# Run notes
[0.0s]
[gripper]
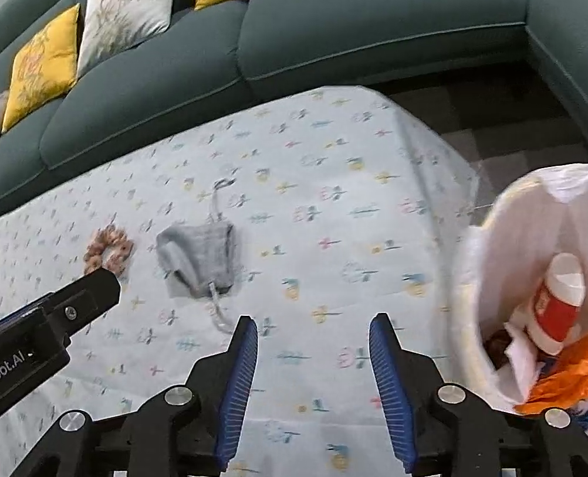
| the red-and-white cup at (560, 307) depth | 27.3 centimetres |
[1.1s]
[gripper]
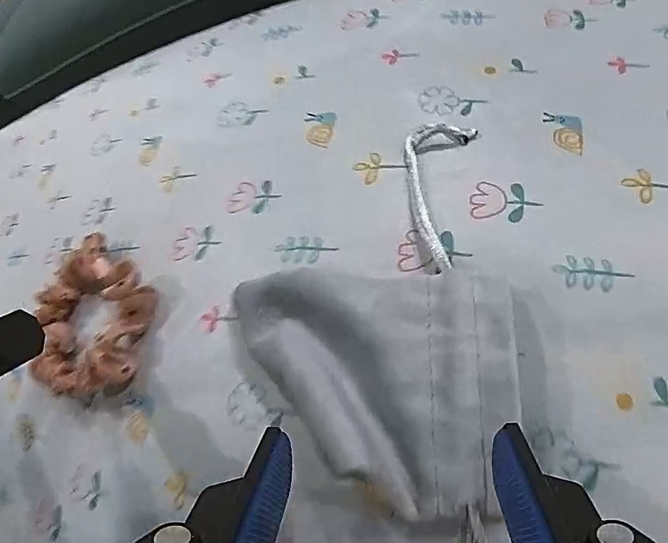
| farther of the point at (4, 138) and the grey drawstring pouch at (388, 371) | the point at (4, 138) |
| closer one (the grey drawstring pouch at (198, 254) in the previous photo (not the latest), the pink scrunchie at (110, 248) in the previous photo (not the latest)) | the grey drawstring pouch |
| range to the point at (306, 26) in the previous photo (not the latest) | 69.6 centimetres |
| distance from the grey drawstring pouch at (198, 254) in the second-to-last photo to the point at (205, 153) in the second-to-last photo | 16.3 centimetres |
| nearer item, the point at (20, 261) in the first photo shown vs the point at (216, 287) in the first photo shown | the point at (216, 287) in the first photo shown |
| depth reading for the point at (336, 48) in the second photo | 22.7 centimetres |
